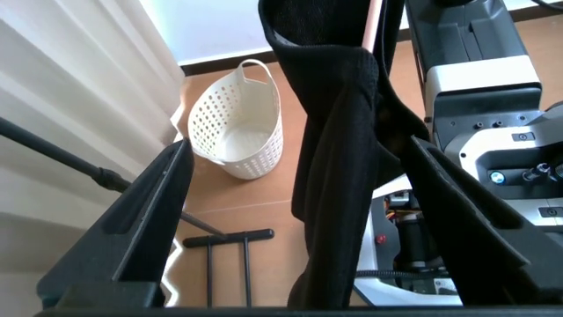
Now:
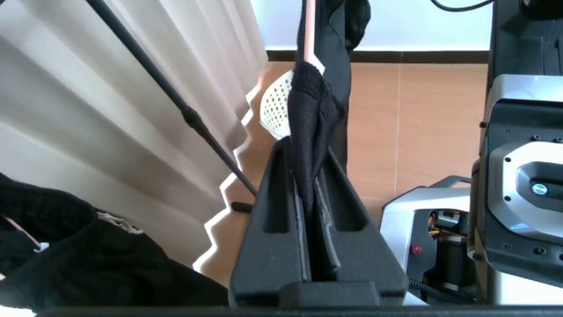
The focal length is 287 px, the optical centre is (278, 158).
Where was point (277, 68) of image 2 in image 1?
[198, 82]
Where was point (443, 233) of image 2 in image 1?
[399, 214]
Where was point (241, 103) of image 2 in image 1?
[166, 129]
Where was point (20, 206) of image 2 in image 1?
out of view
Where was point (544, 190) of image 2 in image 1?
[501, 178]
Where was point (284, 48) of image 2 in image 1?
[200, 60]
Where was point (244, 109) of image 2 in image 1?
[172, 134]
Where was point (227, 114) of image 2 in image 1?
[152, 146]
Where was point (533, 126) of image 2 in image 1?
[473, 113]
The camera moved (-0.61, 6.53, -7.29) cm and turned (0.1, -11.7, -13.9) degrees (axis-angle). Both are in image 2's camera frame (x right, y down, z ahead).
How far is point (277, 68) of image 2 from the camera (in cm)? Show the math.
In image 1: (198, 82)
Lens distortion: small
Without the rotation = (198, 82) rotated by (-0.1, 11.7, 13.9) degrees = (278, 75)
Parallax in y = 75 - 68 = 7 px, too small to triangulate
Estimated depth ≈ 180.0 cm
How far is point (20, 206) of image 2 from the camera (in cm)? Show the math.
In image 1: out of view, so can't triangulate
Estimated depth ≈ 39.9 cm
